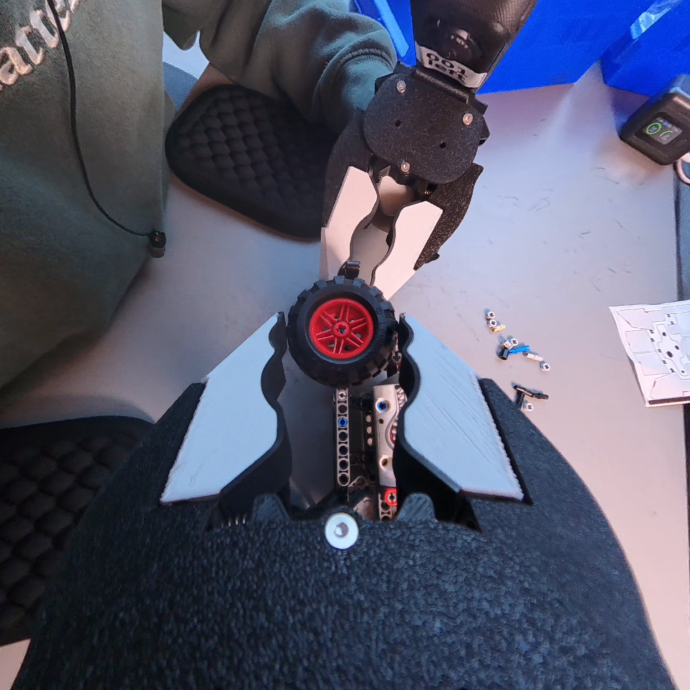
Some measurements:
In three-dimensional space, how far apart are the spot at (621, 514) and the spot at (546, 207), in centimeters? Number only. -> 31.7
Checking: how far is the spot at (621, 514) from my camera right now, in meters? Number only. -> 0.255
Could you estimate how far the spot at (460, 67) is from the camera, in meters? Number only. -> 0.140
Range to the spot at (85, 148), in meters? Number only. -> 0.175
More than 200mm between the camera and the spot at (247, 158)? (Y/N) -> Y
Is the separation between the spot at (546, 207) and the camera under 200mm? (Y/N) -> N
